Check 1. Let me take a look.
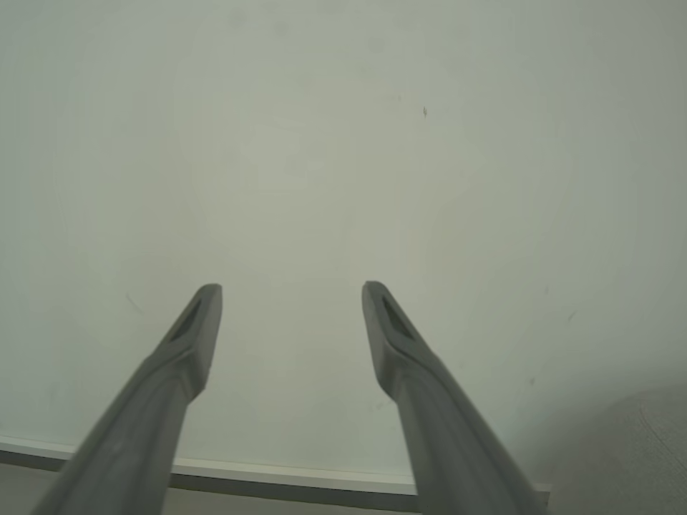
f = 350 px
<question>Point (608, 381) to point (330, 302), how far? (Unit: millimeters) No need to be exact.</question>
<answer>roughly 356 mm</answer>
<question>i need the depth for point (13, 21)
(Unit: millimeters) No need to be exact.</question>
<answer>roughly 346 mm</answer>
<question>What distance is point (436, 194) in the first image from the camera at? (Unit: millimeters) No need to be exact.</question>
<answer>roughly 397 mm</answer>
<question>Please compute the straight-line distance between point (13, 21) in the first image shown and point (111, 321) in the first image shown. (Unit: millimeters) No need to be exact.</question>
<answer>roughly 390 mm</answer>
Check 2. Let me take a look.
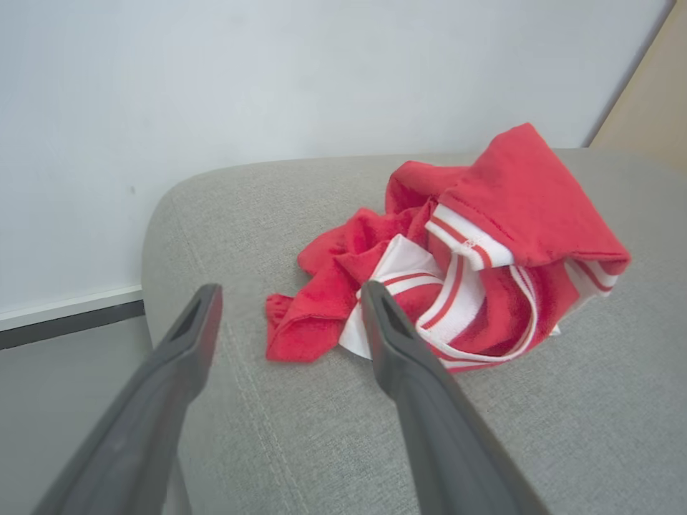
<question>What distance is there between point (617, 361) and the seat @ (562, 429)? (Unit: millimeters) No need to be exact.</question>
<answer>roughly 71 mm</answer>
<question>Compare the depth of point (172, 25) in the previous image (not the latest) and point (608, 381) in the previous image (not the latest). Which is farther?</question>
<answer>point (608, 381) in the previous image (not the latest)</answer>
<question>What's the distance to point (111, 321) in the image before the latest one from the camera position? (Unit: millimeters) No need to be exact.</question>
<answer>roughly 469 mm</answer>
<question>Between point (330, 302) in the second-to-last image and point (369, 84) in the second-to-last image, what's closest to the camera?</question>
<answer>point (369, 84) in the second-to-last image</answer>
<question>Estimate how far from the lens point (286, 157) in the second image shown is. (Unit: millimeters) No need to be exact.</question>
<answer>roughly 566 mm</answer>
